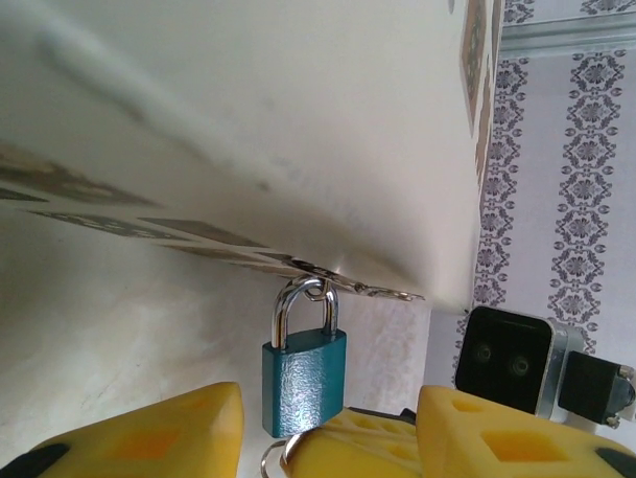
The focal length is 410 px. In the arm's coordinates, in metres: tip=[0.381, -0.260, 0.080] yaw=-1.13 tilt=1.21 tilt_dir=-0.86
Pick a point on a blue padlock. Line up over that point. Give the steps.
Blue padlock: pixel (305, 361)
Where the gripper would land: (265, 389)
Error right in the picture ≈ 0.011 m
Error up in the picture ≈ 0.004 m
Picture right, in the arm's axes = (cos(yaw), sin(yaw)) = (cos(-1.13), sin(-1.13)) = (0.427, -0.904)
Picture up, in the arm's axes = (-sin(yaw), cos(yaw)) = (0.904, 0.427)
Move = error right × picture right + error up × picture up = 0.011 × (0.427, -0.904) + 0.004 × (0.904, 0.427) = (0.008, -0.008) m
Goal = tip + move = (0.381, -0.260) + (0.008, -0.008) = (0.389, -0.268) m
Length of the move = √(0.008² + (-0.008)²) = 0.011 m
Already lined up (within 0.02 m)? 0.011 < 0.02, so yes
